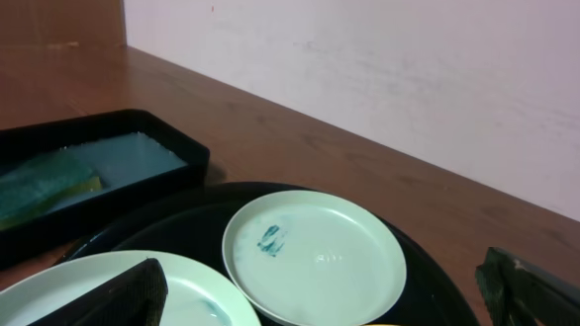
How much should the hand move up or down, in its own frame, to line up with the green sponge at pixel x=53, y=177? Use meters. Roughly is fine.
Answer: Move the gripper 0.09 meters down.
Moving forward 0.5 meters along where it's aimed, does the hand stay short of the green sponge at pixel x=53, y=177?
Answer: no
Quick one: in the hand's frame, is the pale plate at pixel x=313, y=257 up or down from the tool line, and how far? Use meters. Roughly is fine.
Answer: Move 0.16 meters down.
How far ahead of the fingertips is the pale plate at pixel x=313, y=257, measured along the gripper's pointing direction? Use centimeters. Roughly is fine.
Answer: Roughly 19 centimeters.
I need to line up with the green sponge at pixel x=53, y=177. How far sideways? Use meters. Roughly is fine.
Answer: 0.29 meters left or so.
